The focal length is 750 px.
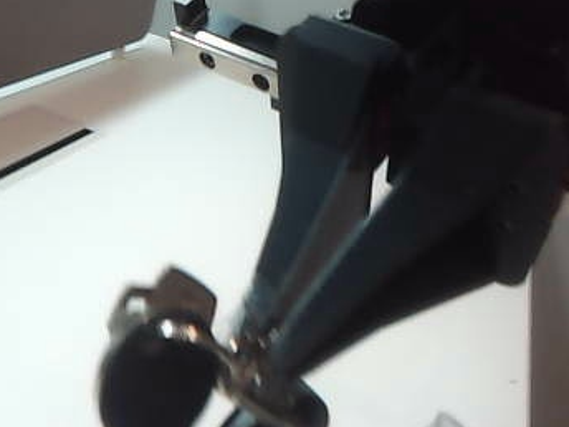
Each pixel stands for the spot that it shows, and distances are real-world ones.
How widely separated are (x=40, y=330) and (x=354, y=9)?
0.461m

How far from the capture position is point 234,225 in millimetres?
826

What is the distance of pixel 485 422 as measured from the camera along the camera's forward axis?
64.3cm

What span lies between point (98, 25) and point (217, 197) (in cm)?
41.1

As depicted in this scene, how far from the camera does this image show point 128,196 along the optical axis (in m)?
0.819

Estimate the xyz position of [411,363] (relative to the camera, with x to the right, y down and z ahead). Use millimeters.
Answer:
(112, 134, 690)

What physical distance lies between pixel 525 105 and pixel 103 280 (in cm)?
55.2

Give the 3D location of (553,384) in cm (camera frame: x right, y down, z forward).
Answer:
(54.2, 34.7, 159.4)

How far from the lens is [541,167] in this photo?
0.170m

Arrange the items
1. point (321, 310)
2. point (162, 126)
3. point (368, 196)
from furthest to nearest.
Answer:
point (162, 126), point (368, 196), point (321, 310)

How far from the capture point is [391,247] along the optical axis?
16.5 cm

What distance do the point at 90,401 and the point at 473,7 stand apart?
430 millimetres

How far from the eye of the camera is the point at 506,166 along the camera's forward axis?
166 mm

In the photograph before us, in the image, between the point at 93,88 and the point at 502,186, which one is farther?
the point at 93,88

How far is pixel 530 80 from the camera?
184 mm

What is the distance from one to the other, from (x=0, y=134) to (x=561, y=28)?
79.5cm

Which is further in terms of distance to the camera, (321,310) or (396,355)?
(396,355)

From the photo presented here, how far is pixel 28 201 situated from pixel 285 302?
0.647 metres

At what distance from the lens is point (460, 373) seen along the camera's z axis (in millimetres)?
698

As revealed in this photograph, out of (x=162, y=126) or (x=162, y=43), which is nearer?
(x=162, y=126)

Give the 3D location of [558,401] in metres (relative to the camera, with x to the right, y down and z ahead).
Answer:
(0.555, 0.383, 1.606)

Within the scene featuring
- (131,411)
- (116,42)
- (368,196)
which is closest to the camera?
(131,411)

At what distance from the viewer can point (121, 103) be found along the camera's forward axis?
41.69 inches
